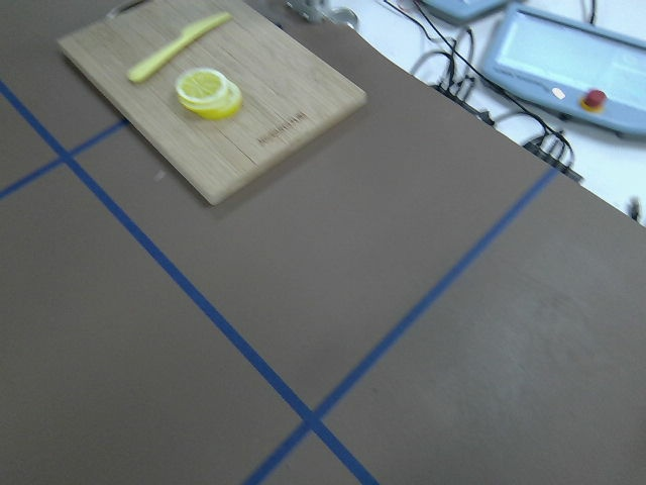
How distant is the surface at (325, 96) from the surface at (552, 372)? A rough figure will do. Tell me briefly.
The surface at (552, 372) and the surface at (325, 96) are 387 millimetres apart.
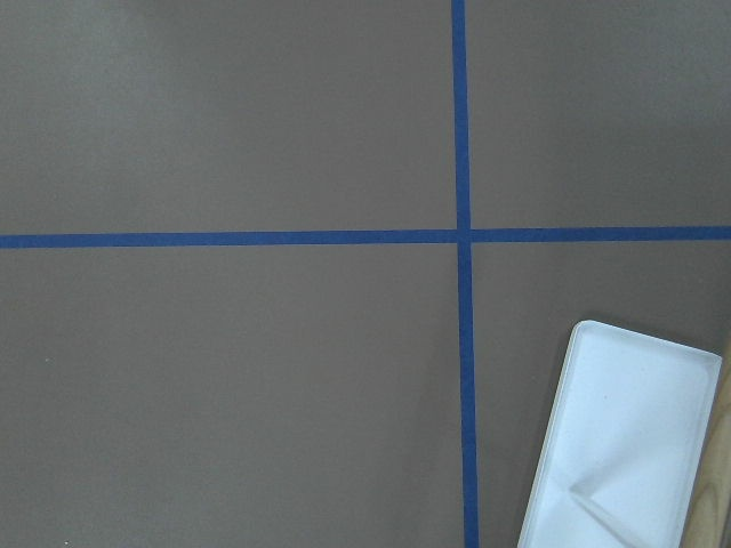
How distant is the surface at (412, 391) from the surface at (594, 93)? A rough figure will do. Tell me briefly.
The surface at (594, 93) and the surface at (412, 391) are 258 millimetres apart.
